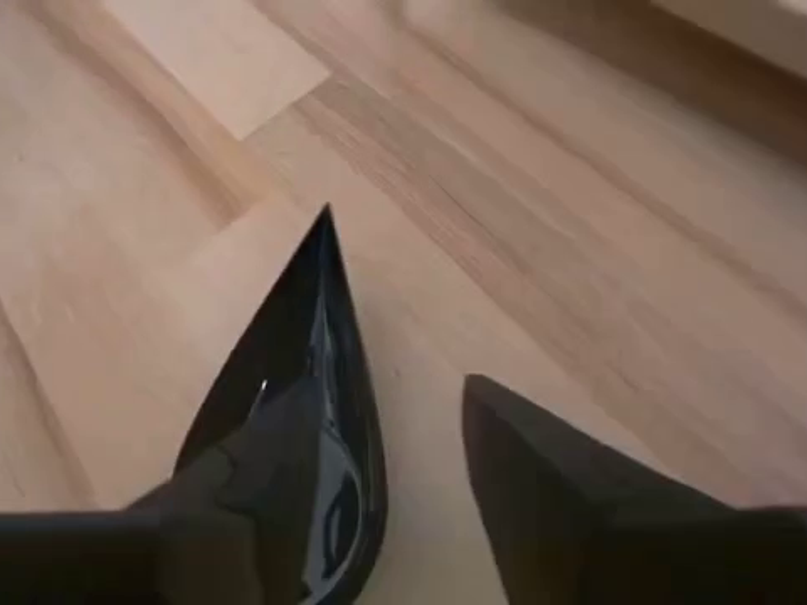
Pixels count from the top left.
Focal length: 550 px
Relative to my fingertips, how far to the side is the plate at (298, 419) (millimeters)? left by 18 millimeters
